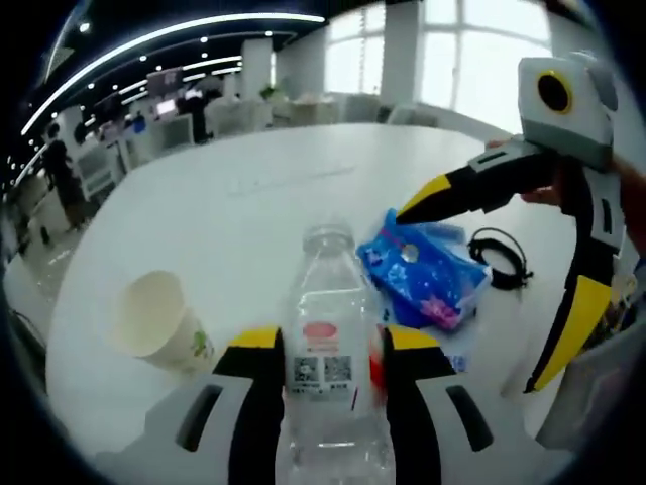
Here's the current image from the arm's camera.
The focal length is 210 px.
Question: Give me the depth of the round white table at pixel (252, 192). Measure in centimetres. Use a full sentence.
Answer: As far as I can tell, the round white table at pixel (252, 192) is 38.9 centimeters from the camera.

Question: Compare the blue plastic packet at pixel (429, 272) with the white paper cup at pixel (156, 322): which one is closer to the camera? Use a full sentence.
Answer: Between the blue plastic packet at pixel (429, 272) and the white paper cup at pixel (156, 322), the one more in the foreground is the white paper cup.

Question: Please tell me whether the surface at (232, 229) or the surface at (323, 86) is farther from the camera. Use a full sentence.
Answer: Checking the surface at (232, 229) against the surface at (323, 86), the farther from the camera turns out to be the surface at (323, 86).

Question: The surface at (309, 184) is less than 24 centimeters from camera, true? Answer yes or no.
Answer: No

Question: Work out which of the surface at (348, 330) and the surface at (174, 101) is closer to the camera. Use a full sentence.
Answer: For the surface at (348, 330) versus the surface at (174, 101), closer to the camera is the surface at (348, 330).

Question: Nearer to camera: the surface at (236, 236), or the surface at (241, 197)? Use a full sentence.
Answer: Between the surface at (236, 236) and the surface at (241, 197), the one more in the foreground is the surface at (236, 236).

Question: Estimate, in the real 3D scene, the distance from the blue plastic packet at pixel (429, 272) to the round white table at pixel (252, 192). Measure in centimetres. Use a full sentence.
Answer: In the real scene, the blue plastic packet at pixel (429, 272) and the round white table at pixel (252, 192) are separated by 33.8 centimeters, point to point.

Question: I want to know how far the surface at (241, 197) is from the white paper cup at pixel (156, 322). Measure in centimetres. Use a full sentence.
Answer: The direct distance between the surface at (241, 197) and the white paper cup at pixel (156, 322) works out to 31.2 centimeters.

